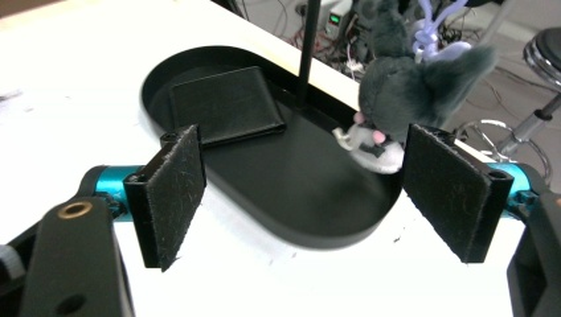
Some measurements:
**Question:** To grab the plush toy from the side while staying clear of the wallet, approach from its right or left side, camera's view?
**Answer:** right

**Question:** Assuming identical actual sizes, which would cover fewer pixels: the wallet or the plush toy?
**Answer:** the wallet

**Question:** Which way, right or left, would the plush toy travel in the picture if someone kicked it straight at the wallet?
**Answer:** left

